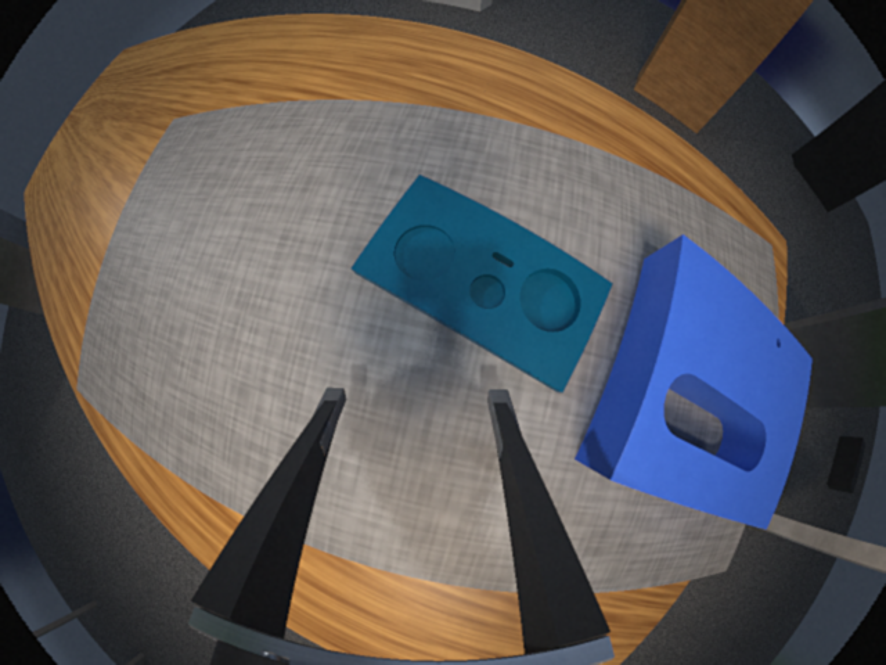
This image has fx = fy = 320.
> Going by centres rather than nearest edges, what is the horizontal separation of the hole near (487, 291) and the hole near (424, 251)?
4 cm
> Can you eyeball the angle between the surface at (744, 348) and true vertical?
90°
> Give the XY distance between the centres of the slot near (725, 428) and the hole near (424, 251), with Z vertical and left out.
20 cm
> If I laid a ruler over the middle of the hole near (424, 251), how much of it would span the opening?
3 cm
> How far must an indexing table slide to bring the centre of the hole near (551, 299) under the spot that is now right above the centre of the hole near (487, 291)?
4 cm
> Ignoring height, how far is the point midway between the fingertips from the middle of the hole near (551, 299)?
9 cm
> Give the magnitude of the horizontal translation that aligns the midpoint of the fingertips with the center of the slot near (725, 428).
17 cm
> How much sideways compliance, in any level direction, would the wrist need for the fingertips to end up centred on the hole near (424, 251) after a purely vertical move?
8 cm
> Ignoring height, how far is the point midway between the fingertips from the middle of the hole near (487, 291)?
6 cm
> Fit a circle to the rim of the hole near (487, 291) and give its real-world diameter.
2 cm
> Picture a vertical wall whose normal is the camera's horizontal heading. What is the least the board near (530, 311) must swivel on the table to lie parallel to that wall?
31°
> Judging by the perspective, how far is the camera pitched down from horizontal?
82°
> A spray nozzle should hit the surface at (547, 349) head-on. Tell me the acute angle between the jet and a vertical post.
0°
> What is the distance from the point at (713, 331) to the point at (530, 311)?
11 cm
